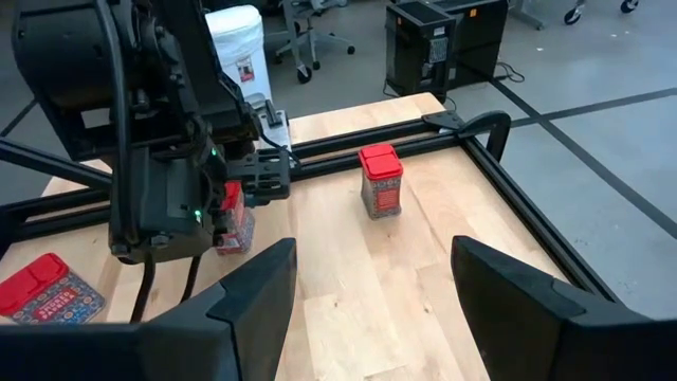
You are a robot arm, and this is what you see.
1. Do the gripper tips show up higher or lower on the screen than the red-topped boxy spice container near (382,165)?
lower
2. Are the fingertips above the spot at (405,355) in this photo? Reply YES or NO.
YES
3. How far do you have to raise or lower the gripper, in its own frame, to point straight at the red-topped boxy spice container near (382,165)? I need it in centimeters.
down 6.7 centimeters
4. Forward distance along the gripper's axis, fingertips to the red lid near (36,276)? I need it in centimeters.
20.6 centimeters
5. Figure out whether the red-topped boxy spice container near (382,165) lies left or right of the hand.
right
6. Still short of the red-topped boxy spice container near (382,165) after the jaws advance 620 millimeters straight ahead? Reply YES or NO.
NO
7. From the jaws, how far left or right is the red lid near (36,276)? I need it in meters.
left 0.332 meters
